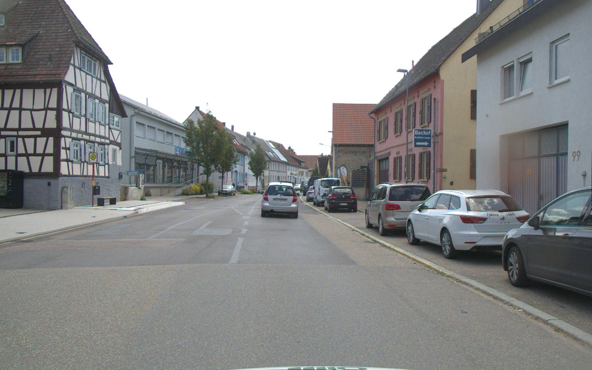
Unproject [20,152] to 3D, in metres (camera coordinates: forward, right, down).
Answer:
(26.79, -15.09, -1.51)

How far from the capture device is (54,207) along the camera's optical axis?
86.7 ft

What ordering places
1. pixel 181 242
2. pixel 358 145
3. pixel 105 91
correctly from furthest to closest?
pixel 358 145 > pixel 105 91 > pixel 181 242

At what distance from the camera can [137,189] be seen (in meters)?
39.6

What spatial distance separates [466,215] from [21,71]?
25878 millimetres

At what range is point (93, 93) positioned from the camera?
101 feet

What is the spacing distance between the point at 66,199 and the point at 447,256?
22325 millimetres

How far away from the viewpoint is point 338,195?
94.8 feet

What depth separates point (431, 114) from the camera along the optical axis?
28.4 meters

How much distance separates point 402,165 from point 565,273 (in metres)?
27.8

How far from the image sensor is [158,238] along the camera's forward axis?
13881 millimetres

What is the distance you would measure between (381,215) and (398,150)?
779 inches

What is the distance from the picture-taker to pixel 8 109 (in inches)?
1055

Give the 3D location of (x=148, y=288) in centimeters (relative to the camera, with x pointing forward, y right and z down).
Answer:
(713, -219, 145)

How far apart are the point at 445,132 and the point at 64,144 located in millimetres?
20607

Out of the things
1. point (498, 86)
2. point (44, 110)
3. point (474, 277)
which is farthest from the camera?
point (44, 110)

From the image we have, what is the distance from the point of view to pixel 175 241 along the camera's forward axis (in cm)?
1324

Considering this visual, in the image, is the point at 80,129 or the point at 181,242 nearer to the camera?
the point at 181,242

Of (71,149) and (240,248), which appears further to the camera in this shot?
(71,149)

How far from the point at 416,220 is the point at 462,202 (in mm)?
2453

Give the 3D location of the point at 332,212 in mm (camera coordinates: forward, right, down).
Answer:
(28231, 1774, 1645)

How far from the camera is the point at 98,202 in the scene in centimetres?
3004

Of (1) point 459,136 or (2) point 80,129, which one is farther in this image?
(2) point 80,129
